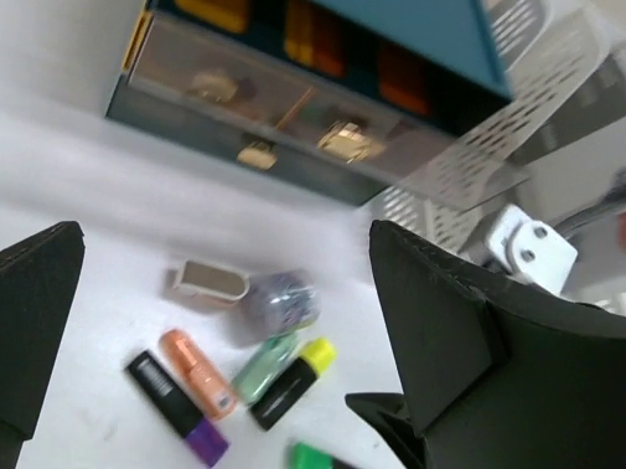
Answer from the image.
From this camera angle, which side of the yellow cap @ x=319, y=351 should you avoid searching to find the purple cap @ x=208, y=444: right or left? right
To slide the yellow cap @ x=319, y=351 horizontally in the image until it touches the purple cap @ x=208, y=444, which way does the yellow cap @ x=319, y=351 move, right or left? left
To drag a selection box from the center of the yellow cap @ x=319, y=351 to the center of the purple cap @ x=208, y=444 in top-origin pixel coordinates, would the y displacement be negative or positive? positive
